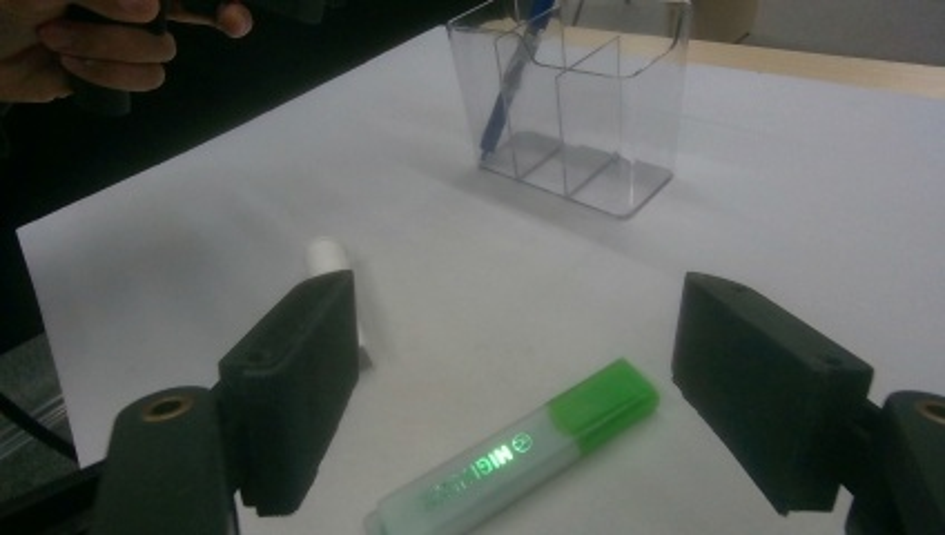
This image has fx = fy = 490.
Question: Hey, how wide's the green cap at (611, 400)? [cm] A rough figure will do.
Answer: 2

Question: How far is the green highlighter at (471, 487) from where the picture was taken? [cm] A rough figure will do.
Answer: 17

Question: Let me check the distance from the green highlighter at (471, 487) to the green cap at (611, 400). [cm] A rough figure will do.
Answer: 6

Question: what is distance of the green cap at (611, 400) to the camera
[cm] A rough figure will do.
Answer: 19

